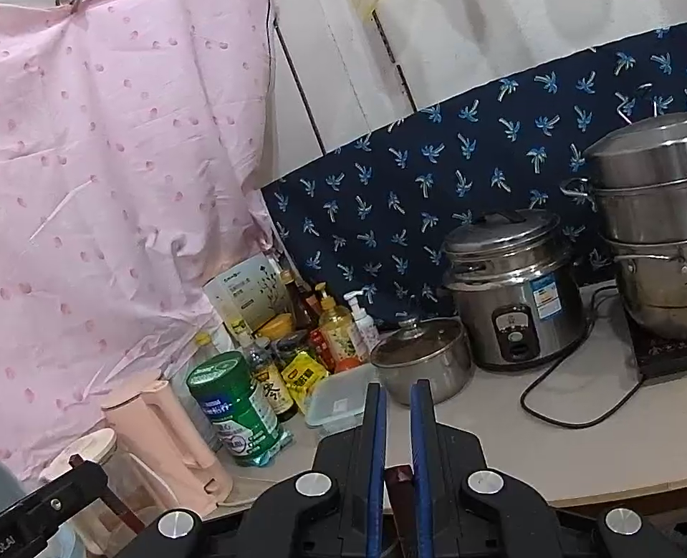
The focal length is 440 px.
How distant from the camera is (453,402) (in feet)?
2.557

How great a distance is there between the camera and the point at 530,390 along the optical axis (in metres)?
0.702

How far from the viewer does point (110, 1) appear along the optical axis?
822 millimetres

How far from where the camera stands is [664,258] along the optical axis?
1.625ft

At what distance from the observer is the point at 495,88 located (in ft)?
2.800

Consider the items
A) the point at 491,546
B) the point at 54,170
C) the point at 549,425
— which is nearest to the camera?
the point at 491,546

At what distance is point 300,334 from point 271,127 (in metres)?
0.626

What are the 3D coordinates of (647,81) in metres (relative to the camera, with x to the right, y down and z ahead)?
(0.615, -0.421, 0.693)

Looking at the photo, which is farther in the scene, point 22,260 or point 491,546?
point 22,260

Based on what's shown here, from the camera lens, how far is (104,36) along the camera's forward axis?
2.730 feet

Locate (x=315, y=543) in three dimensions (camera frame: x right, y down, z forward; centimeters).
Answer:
(-0.6, 4.5, 6.6)

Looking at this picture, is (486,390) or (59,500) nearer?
(59,500)

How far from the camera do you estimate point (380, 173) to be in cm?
105.4

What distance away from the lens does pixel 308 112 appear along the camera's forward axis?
1196 mm

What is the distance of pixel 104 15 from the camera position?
820 mm

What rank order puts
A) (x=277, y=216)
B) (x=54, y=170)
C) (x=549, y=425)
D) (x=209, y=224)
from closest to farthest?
(x=549, y=425), (x=54, y=170), (x=209, y=224), (x=277, y=216)

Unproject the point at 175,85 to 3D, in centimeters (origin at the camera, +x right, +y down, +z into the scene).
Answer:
(-41.6, -45.9, 94.3)

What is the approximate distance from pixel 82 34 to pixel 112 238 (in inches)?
20.14

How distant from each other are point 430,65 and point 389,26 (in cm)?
15.5

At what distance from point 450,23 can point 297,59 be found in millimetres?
445

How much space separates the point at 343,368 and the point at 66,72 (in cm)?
93.6

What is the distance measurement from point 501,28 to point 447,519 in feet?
3.643

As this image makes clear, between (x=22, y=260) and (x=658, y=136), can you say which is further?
(x=22, y=260)
